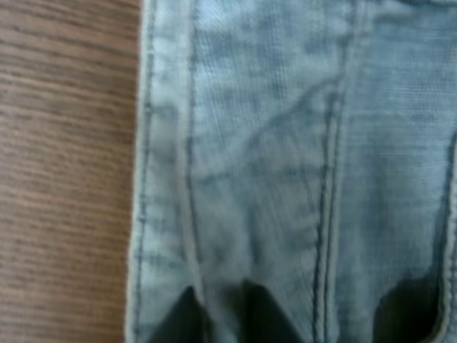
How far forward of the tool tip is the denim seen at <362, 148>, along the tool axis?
3.0 centimetres
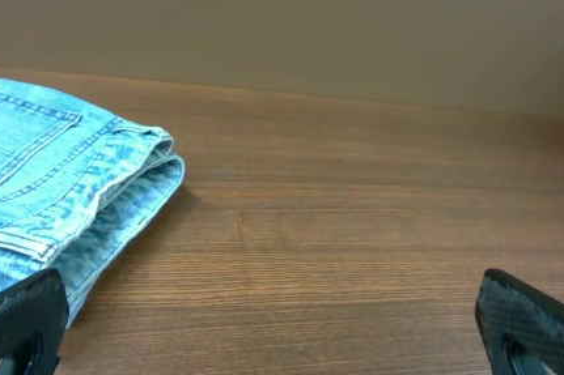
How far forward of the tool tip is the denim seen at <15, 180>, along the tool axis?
19.7 centimetres
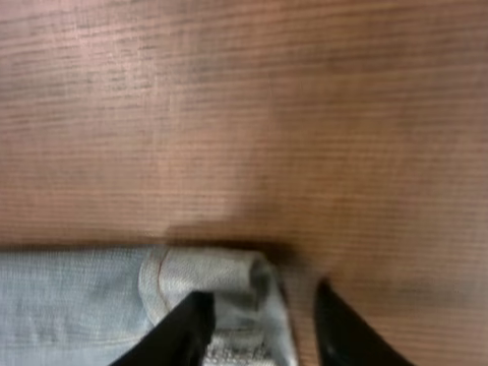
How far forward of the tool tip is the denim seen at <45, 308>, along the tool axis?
1.0 centimetres
